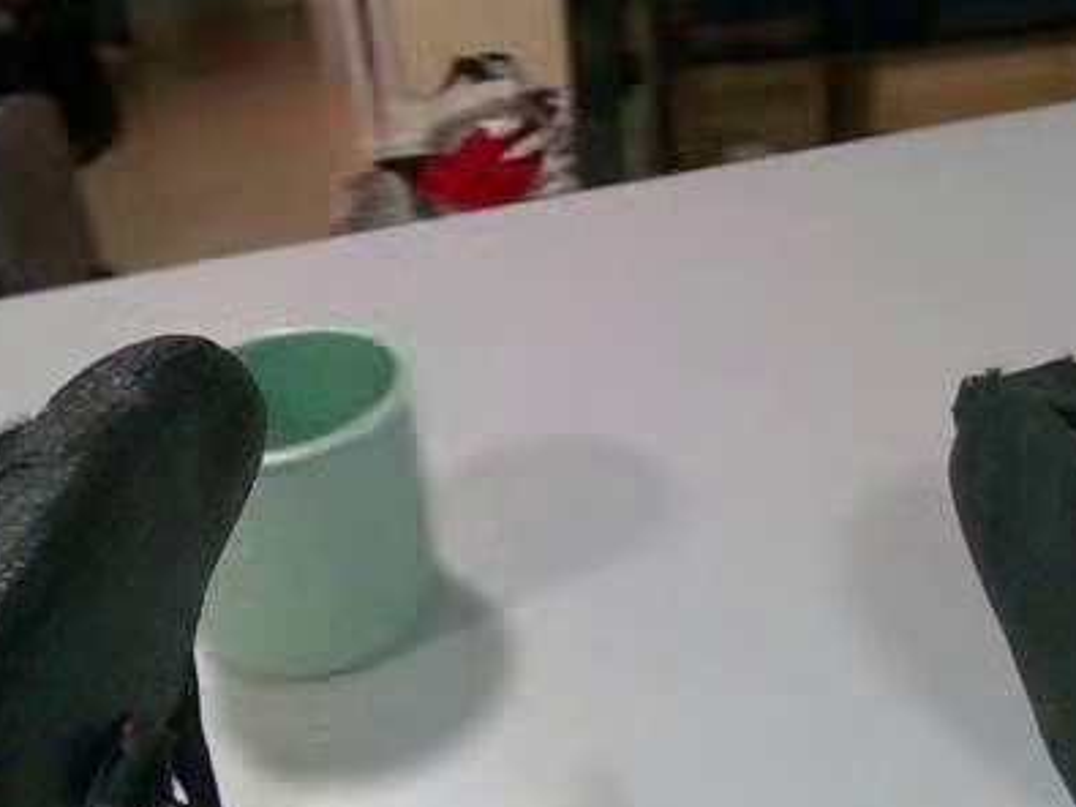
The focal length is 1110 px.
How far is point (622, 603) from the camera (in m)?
0.34
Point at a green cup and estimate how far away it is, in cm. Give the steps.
Position in the image: (320, 582)
Endpoints: (304, 676), (349, 333)
Apparent span = √((349 - 304)² + (676 - 333)²) = 346 px
Actual span ≈ 10.5 cm
Depth = focal length · actual span / apparent span = 1110 · 10.5 / 346 = 33.7 cm
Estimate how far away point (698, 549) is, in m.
0.36
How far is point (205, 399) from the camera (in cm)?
8.8
